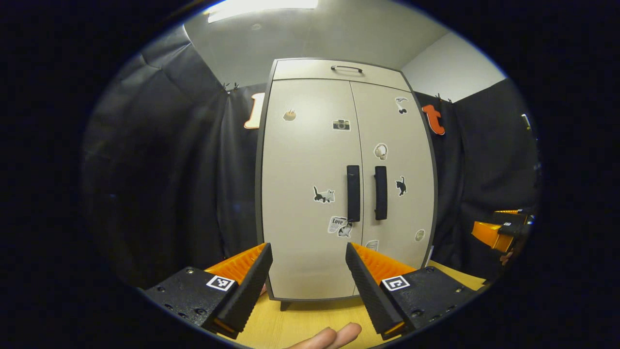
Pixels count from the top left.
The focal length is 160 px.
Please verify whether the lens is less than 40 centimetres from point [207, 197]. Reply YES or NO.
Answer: NO
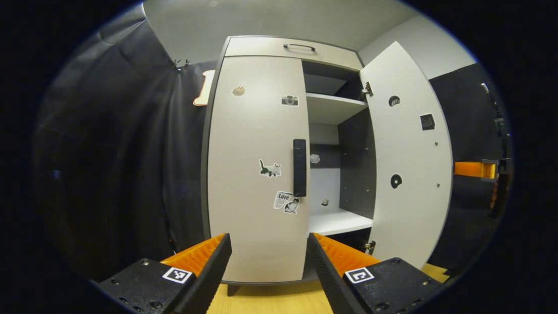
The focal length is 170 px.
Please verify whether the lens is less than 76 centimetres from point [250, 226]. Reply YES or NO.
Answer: YES
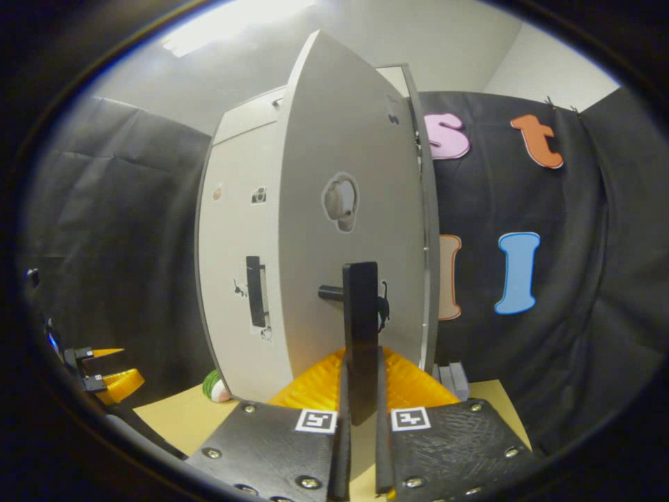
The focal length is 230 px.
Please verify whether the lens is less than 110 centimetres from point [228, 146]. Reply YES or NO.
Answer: YES
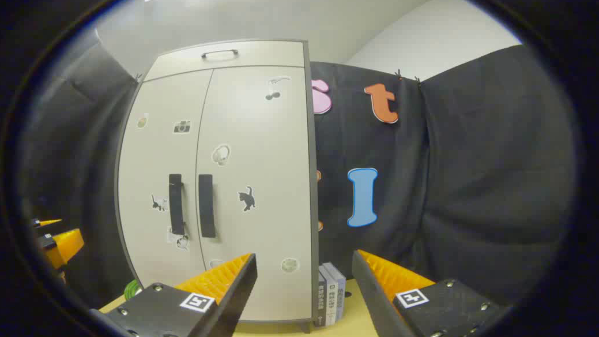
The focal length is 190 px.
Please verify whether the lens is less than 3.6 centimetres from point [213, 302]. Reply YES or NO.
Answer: NO
